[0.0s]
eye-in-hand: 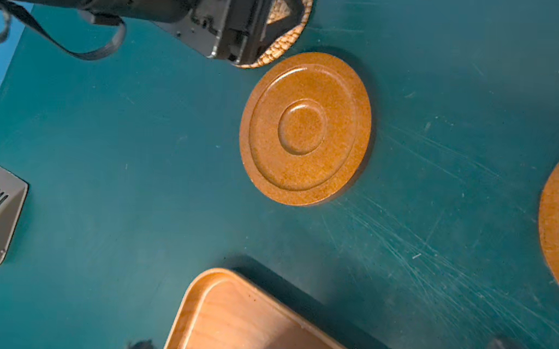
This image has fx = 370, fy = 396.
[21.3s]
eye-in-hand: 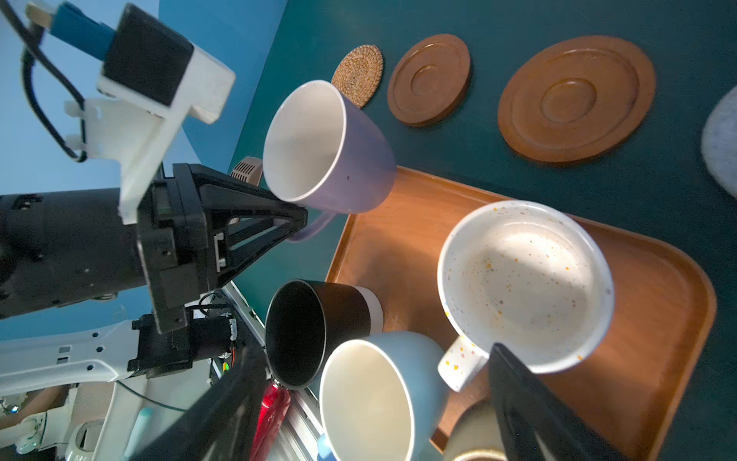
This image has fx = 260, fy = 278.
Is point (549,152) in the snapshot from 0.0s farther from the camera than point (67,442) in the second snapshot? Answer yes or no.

no

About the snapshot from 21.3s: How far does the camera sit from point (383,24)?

approx. 40 centimeters

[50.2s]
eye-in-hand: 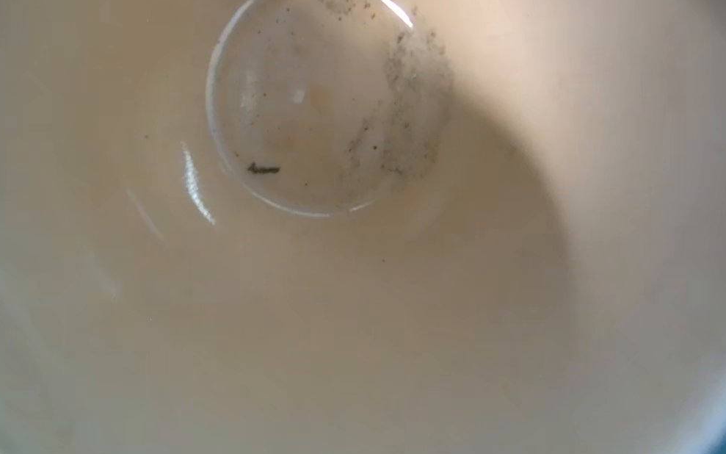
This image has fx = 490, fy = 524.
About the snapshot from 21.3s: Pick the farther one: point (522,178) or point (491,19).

point (491,19)

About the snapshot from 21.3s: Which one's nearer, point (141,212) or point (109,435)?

point (141,212)

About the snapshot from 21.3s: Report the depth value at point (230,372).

approx. 8 centimeters

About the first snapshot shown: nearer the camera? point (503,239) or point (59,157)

point (503,239)

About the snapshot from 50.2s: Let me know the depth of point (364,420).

approx. 7 centimeters

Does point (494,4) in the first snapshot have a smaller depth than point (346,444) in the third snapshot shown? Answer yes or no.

no

